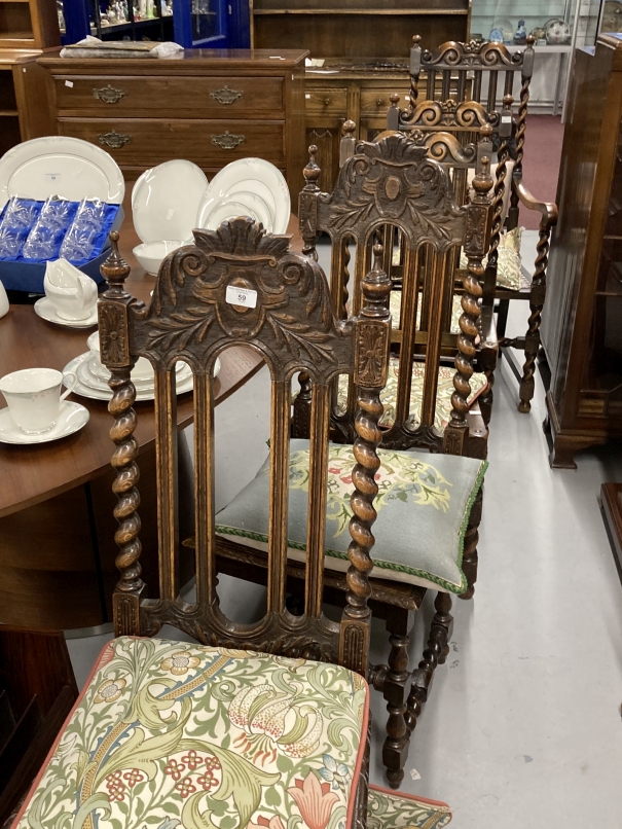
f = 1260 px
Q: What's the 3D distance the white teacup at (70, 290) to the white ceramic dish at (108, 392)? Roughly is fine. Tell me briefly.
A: ~0.4 metres
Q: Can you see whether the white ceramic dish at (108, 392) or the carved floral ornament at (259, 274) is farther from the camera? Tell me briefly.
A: The white ceramic dish is more distant.
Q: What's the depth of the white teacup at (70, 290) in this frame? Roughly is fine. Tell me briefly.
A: Estimated at 2.5 metres.
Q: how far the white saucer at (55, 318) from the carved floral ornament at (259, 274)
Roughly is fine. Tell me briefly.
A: roughly 0.8 metres
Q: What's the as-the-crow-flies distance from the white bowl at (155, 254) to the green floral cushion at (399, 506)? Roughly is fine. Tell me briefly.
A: Around 0.9 metres, point to point.
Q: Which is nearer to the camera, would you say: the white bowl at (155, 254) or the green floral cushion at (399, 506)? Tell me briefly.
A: The green floral cushion is nearer the lens.
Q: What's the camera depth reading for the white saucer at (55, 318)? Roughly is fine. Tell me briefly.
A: It's roughly 2.5 metres from the lens.
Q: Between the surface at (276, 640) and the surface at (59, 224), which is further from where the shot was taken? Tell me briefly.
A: That would be the surface at (59, 224).
